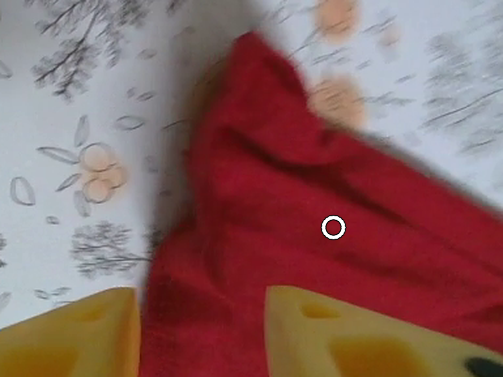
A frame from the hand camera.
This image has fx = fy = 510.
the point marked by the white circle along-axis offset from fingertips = 77 mm
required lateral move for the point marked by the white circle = right
